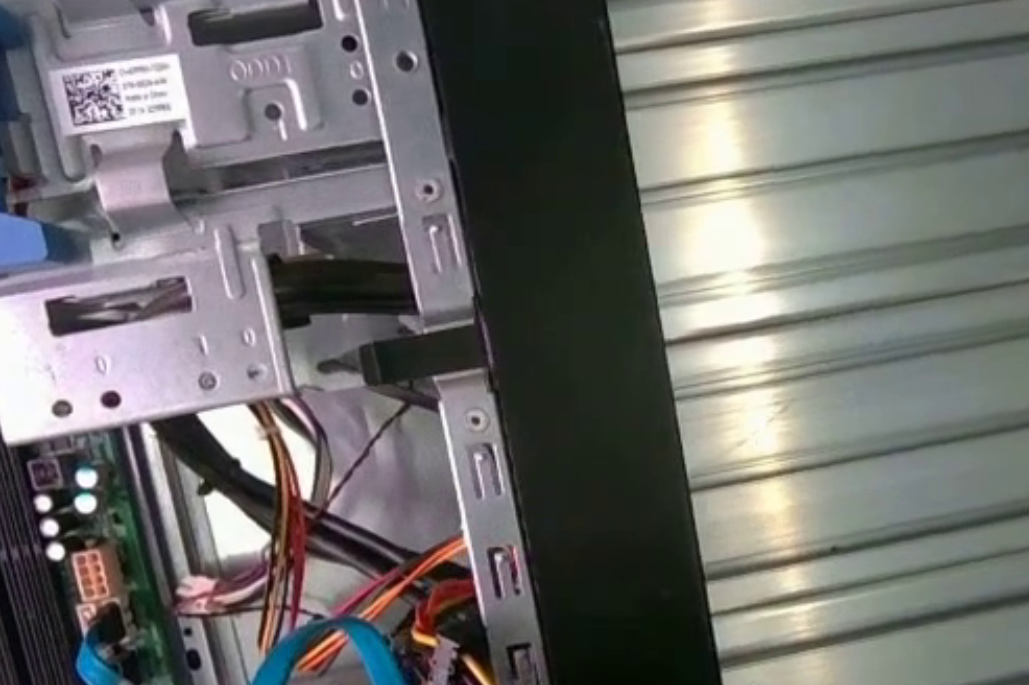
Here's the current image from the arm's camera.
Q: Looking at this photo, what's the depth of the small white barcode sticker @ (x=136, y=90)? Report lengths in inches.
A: 6.5 in.
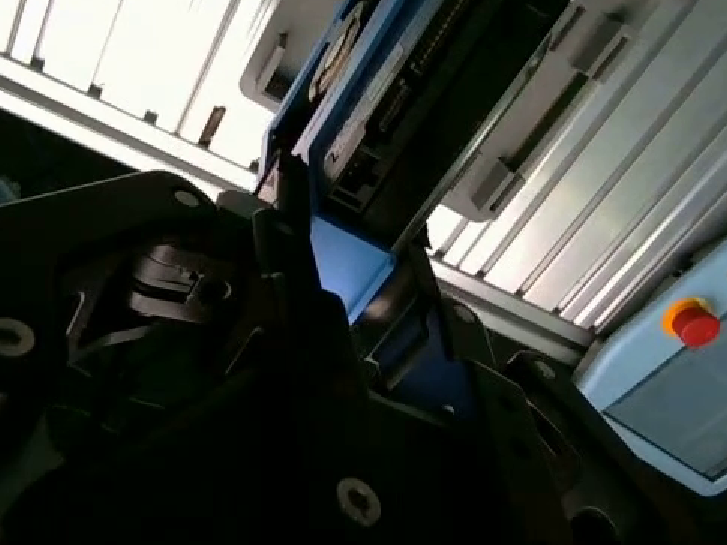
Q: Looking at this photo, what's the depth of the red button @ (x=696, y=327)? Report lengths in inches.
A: 17.2 in.
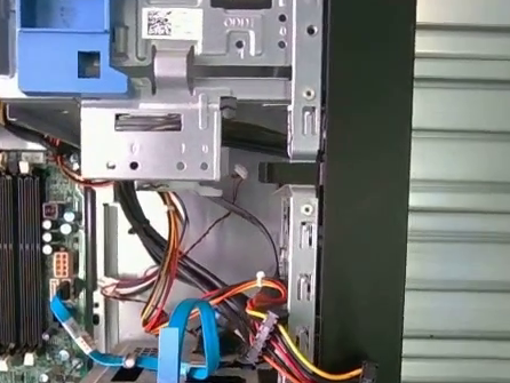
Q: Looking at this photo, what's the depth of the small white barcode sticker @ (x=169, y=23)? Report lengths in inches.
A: 7.5 in.
